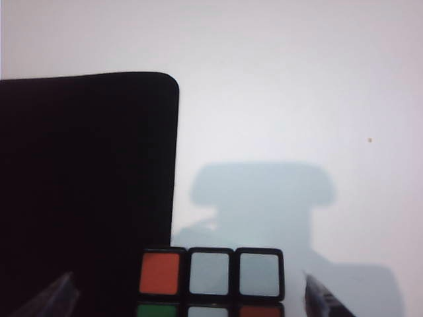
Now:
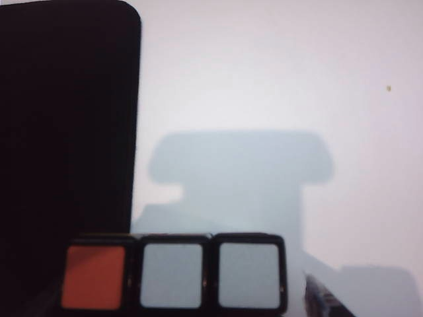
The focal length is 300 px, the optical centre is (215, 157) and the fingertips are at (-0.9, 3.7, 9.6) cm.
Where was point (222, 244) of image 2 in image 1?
[241, 253]
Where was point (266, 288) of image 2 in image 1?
[270, 283]
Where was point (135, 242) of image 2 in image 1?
[185, 251]
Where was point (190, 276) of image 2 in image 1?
[221, 274]
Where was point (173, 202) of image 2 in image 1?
[209, 220]
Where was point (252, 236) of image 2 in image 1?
[261, 250]
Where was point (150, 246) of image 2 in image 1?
[195, 253]
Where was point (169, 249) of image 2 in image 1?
[207, 256]
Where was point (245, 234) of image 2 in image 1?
[256, 248]
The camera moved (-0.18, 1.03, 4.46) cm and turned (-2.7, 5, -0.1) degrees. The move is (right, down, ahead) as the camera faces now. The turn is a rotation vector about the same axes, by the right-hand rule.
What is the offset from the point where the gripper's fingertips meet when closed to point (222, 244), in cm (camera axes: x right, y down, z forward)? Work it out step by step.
Match in image 1: (241, 253)
Lens distortion: small
Without the rotation = (241, 253) rotated by (2.7, -5, 0.1) degrees = (214, 237)
Disparity in x = 214 - 222 = -8 px, too small to triangulate
Depth ≈ 8.0 cm
Right of the camera = (x - centre x) · depth / focal length = (222 - 215) · 8.0 / 300 = 0.2 cm
Down from the camera = (y - centre y) · depth / focal length = (244 - 157) · 8.0 / 300 = 2.3 cm
Offset = (right, down, depth) - fingertips = (0.2, 2.3, 8.0) - (-0.9, 3.7, 9.6) = (1.1, -1.4, -1.6) cm
Would the fingertips close on that exact spot? no
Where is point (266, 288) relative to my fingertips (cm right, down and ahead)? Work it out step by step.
Match in image 1: (270, 283)
Lens distortion: small
Without the rotation = (270, 283) rotated by (2.7, -5, 0.1) degrees = (242, 265)
Disparity in x = 242 - 266 = -24 px
Pixels from centre = 242 - 215 = 27 px
Depth = (focal length · move right - pixels from centre · move ahead) / disparity = (300 · (-0.18) - 27 · 4.46) / (-24) = (-54 - 120.42) / (-24) = -174.42 / (-24) = 7.3 cm
Right of the camera = (x - centre x) · depth / focal length = (266 - 215) · 7.3 / 300 = 1.2 cm
Down from the camera = (y - centre y) · depth / focal length = (288 - 157) · 7.3 / 300 = 3.2 cm
Offset = (right, down, depth) - fingertips = (1.2, 3.2, 7.3) - (-0.9, 3.7, 9.6) = (2.1, -0.5, -2.3) cm
Would the fingertips close on that exact spot? maybe
